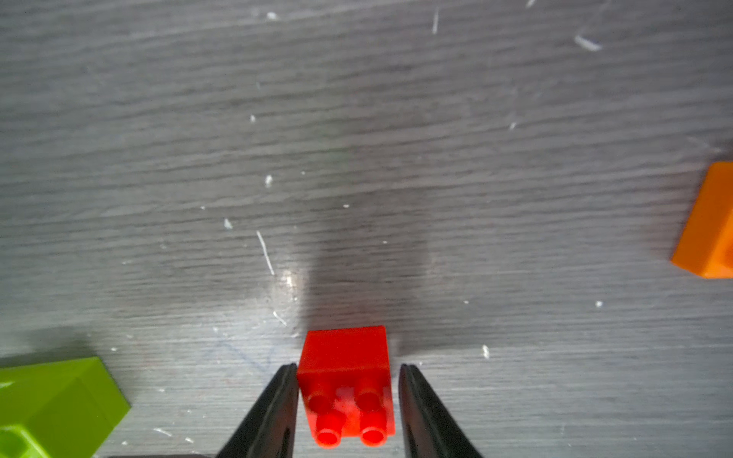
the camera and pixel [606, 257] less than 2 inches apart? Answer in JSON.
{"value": false}
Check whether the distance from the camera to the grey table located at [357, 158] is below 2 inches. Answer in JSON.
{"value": false}
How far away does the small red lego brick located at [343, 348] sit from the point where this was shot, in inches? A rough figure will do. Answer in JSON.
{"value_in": 4}
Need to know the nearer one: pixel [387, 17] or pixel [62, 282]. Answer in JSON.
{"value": "pixel [387, 17]"}
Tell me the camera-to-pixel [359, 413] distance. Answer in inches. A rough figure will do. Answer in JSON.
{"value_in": 3}
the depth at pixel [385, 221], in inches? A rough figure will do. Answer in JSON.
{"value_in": 3}
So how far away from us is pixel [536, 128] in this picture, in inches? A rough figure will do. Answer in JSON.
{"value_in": 3}
